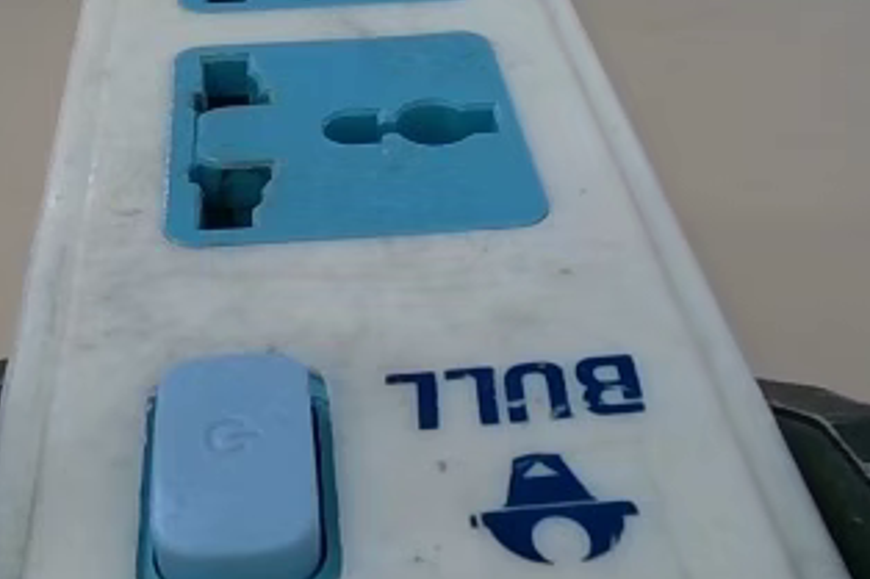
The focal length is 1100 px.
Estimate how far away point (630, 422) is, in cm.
7.4
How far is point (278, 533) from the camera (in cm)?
6.6
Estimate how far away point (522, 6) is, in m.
0.119
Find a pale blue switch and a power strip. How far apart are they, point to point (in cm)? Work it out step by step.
Pale blue switch: at (236, 461), depth ≈ 6.9 cm
Power strip: at (403, 544), depth ≈ 6.8 cm
Gap across the image ≈ 1.2 cm
Depth gap = 6.9 - 6.8 = 0.1 cm
Distance = sqrt(gap across the image^2 + depth gap^2) = sqrt(1.2^2 + 0.1^2) = 1.2 cm
